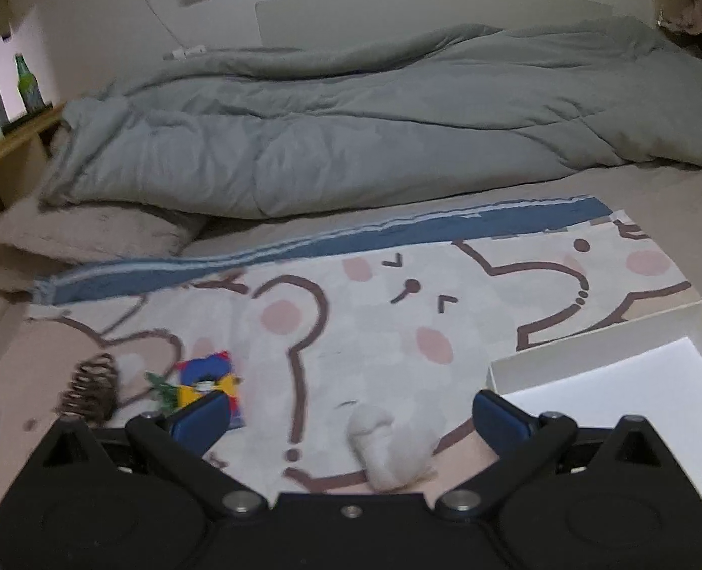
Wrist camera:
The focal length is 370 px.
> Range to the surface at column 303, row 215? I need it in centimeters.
61.9
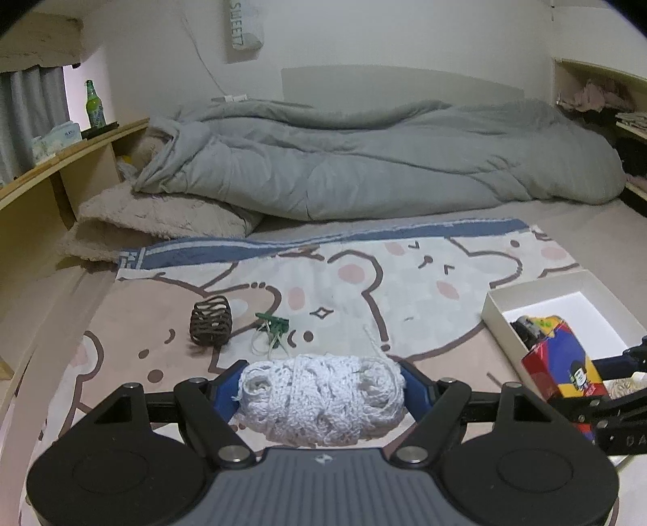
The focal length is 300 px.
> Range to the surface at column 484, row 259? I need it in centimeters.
53.4
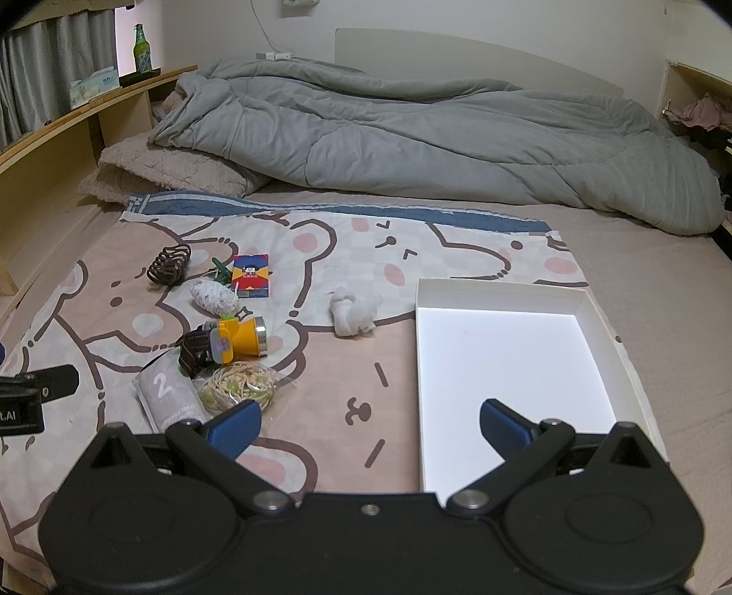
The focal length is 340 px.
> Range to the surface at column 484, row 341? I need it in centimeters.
43.9
